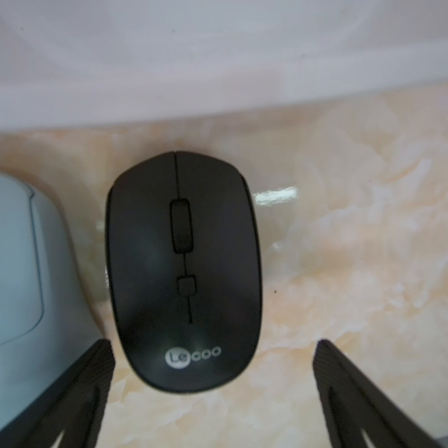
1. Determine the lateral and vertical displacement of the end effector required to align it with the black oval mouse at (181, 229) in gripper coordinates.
Left by 1.3 centimeters, up by 4.5 centimeters.
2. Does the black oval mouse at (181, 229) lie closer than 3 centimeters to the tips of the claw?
No.
